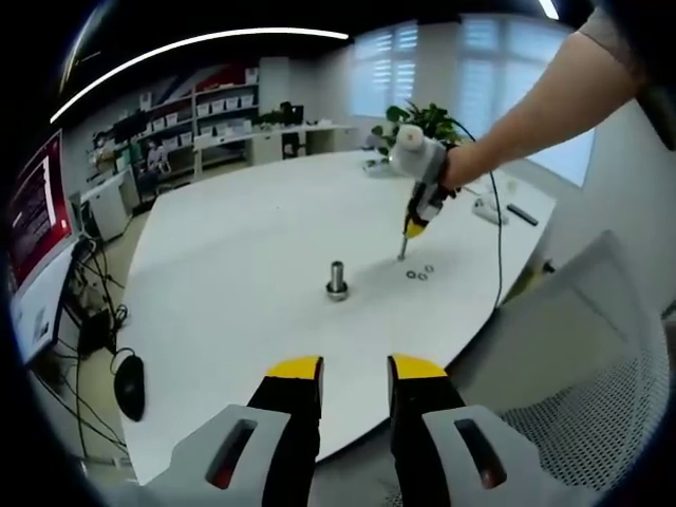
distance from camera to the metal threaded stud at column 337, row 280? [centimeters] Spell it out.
thirty-five centimetres
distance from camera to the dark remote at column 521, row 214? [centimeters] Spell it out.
seventy-four centimetres
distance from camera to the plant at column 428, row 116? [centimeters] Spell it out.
eighty-five centimetres
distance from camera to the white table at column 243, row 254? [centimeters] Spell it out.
forty-five centimetres
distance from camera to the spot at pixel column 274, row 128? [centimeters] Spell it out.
two hundred ninety centimetres
